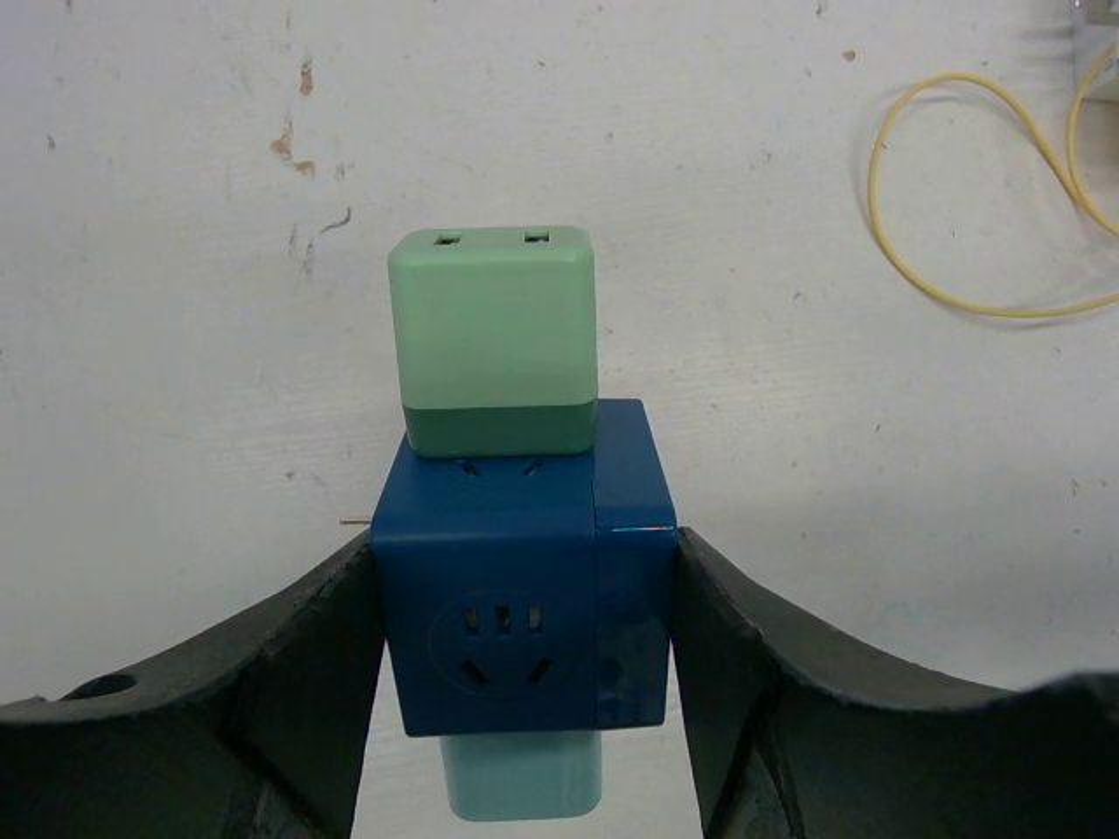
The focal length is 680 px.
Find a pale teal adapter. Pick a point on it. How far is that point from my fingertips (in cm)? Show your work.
Where the fingertips would meet: at (533, 538), depth: about 14.8 cm
Pale teal adapter: at (520, 780), depth: about 16.2 cm
Ahead = object depth - fingertip depth = 16.2 - 14.8 = 1.4 cm
Right of the fingertips: about -0.4 cm
Down from the fingertips: about 6.1 cm
Total distance = sqrt(ahead^2 + right^2 + down^2) = sqrt(1.4^2 + (-0.4)^2 + 6.1^2) = 6.3 cm
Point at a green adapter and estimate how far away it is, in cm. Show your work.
Position in the image: (493, 334)
Opposite edges: (490, 227), (497, 454)
Size in pixels = sqrt((497 - 490)^2 + (454 - 227)^2) = 227 px
Actual size: about 4.7 cm
Distance from the camera = focal length * actual size / size in pixels = 680 * 4.7 / 227 = 14.1 cm
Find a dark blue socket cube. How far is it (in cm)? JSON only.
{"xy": [509, 612], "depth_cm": 13.1}
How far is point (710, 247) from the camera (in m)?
0.31
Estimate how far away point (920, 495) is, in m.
0.31
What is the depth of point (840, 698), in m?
0.06
